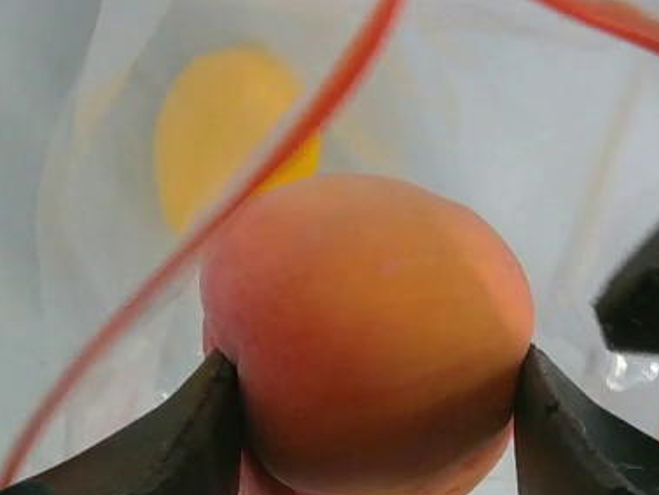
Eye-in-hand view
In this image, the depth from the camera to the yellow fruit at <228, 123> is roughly 320 millimeters.
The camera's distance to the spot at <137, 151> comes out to 311 millimeters.
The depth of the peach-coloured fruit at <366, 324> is 117 millimeters.
